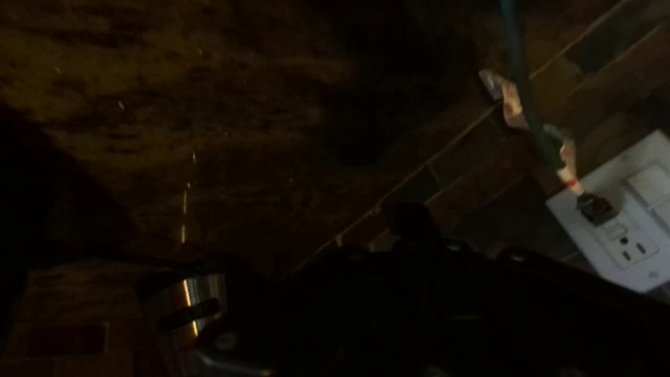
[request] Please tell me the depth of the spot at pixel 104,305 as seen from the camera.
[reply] approx. 59.7 centimeters
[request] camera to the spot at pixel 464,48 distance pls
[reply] approx. 38.7 centimeters
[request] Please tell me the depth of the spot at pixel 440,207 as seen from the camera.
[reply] approx. 52.5 centimeters
